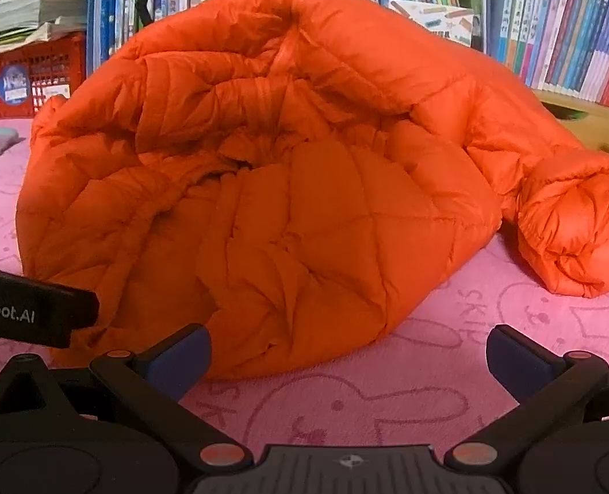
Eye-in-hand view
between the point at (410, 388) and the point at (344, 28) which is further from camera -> The point at (344, 28)
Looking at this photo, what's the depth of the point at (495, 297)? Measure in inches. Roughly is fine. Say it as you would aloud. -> Ten inches
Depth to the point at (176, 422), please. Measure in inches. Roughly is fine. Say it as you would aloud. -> Three inches
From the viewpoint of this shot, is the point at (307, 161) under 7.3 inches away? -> Nope
